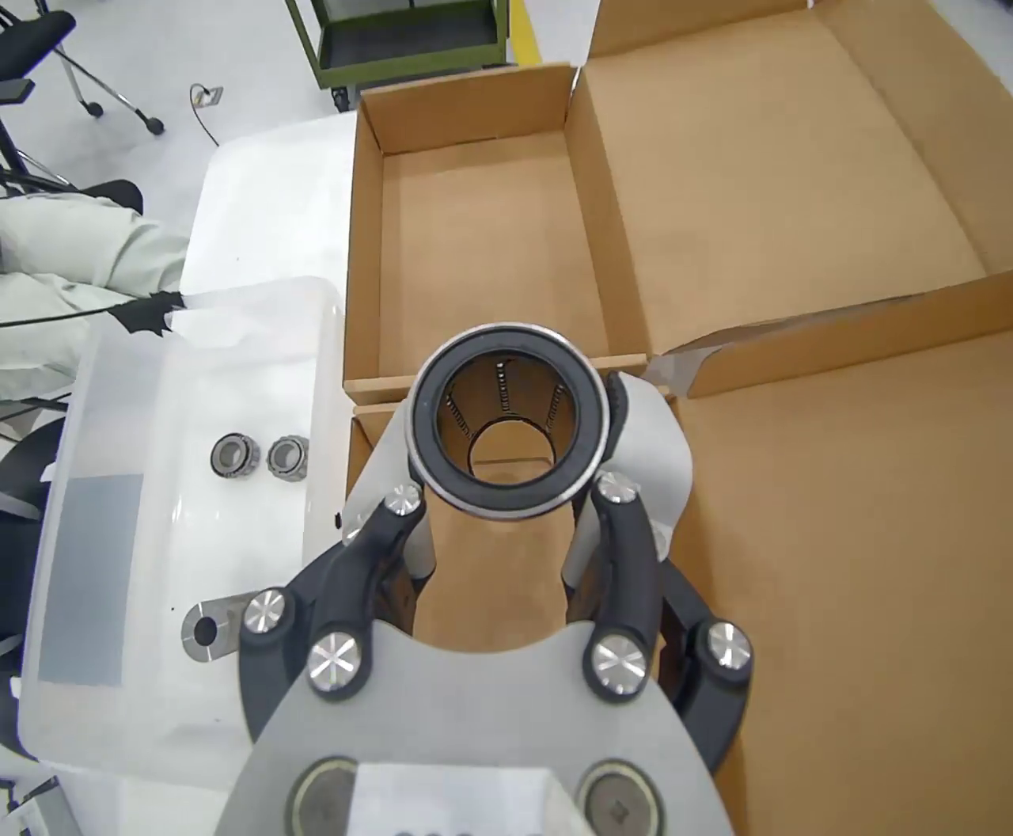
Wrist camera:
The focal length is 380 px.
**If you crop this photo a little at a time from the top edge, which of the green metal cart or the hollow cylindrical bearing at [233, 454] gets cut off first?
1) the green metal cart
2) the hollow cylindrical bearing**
1) the green metal cart

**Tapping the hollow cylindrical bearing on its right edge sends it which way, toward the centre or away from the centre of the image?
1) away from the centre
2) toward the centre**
1) away from the centre

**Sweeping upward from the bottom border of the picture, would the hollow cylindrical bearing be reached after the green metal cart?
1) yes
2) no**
2) no

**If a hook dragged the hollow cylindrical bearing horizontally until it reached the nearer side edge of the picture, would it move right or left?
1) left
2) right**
1) left

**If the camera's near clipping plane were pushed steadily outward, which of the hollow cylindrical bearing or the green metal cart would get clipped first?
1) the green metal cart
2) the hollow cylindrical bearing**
2) the hollow cylindrical bearing

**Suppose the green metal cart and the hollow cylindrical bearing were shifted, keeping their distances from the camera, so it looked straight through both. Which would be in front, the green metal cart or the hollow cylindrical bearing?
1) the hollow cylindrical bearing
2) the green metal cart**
1) the hollow cylindrical bearing

